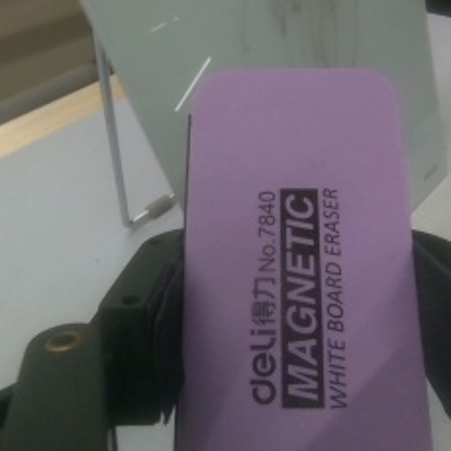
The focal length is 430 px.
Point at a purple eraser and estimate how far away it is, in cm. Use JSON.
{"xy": [302, 397], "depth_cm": 7.4}
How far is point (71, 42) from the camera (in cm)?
135.4
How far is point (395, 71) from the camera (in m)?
0.265
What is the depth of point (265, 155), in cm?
8.2
